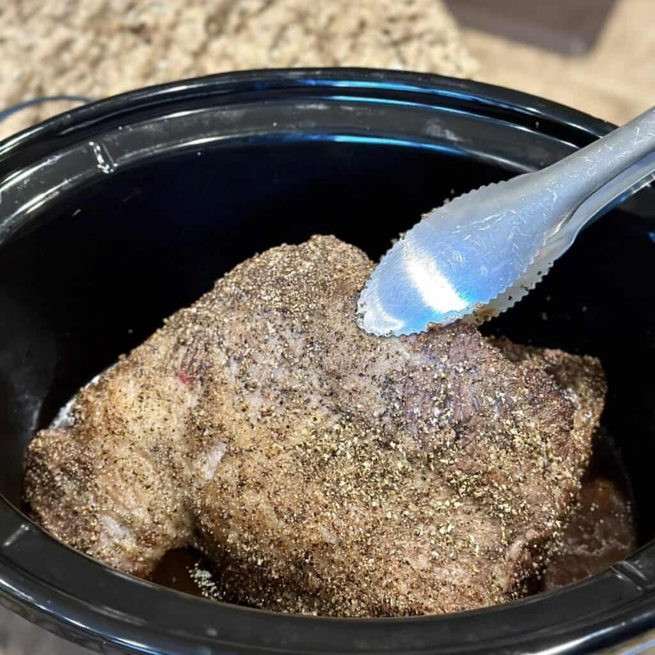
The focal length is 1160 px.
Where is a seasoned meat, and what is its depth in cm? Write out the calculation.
Position in the image: (323, 448)
Endpoints: (32, 441), (587, 460)
Apparent size = sqrt((587 - 32)^2 + (460 - 441)^2) = 555 px
Actual size: about 23.0 cm
Distance = focal length * actual size / apparent size = 1160 * 23.0 / 555 = 48.1 cm
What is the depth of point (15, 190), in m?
0.516
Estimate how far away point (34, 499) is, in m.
0.516
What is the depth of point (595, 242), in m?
0.540
